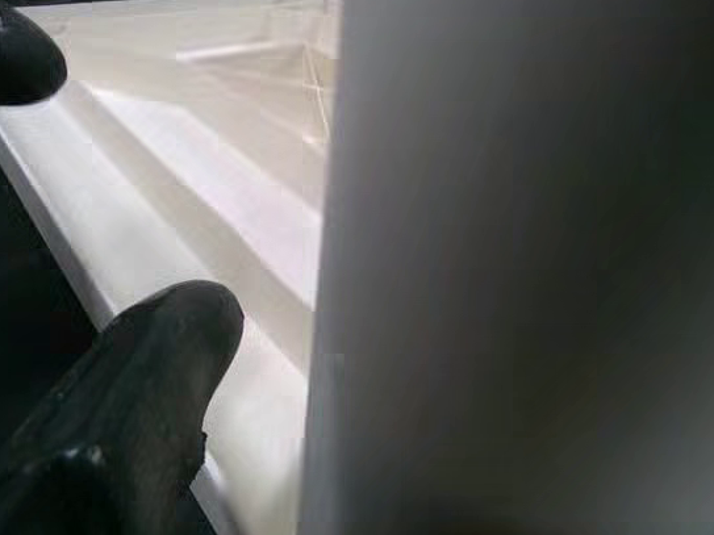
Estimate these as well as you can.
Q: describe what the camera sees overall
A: A blurry grey surface very close to the camera fills the right side of the view. On the left, two dark rounded gripper fingers stick in over a pale surface with ridges or steps. The far left edge is dark.
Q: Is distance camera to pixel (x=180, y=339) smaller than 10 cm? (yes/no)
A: Yes.
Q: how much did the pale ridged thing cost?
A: Can't tell its price from a photo.
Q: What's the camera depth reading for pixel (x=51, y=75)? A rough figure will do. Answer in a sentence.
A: Pixel (x=51, y=75) lies at roughly 11 cm from the camera.
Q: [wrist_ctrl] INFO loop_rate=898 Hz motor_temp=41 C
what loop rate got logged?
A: 898 Hz
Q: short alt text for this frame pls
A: Wrist view, grey surface blocking right side
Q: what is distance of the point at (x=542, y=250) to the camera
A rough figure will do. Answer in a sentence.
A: From the viewpoint of this photo, the point at (x=542, y=250) is 7 cm away.
